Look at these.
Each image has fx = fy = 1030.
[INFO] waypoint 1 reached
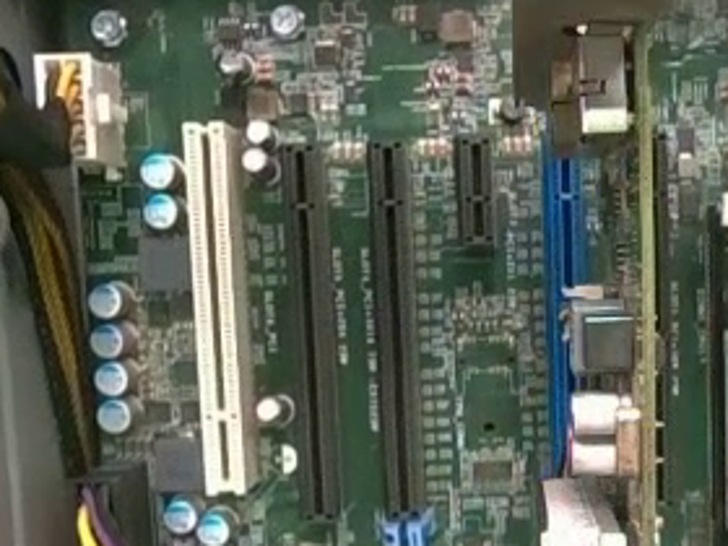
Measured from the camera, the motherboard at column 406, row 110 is twenty-five centimetres away.
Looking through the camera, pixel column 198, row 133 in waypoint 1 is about twenty-four centimetres away.
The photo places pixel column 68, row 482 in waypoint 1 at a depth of twenty-six centimetres.
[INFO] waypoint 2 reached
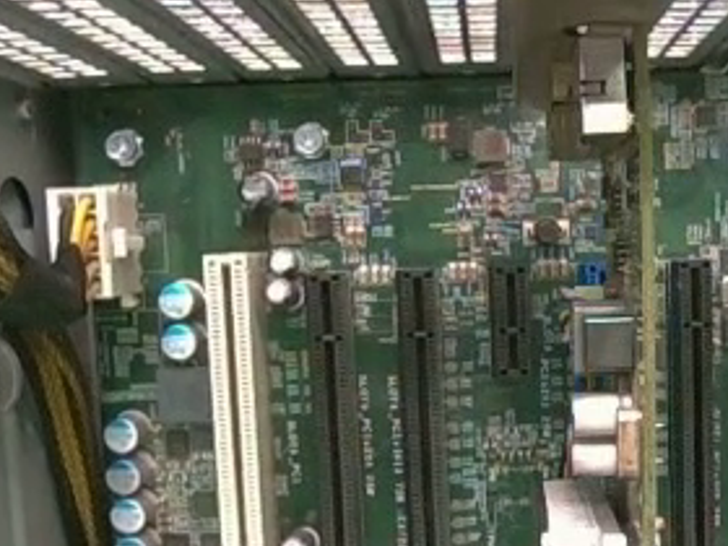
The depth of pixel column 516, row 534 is twenty-three centimetres.
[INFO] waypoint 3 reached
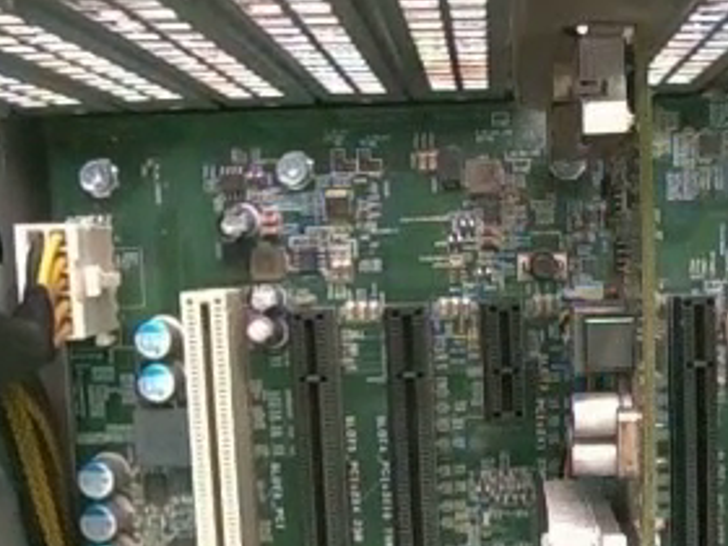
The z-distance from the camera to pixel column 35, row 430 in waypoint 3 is twenty-two centimetres.
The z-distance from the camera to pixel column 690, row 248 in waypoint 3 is twenty-two centimetres.
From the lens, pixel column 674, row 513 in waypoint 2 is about twenty-three centimetres away.
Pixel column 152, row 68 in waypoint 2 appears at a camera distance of twenty-two centimetres.
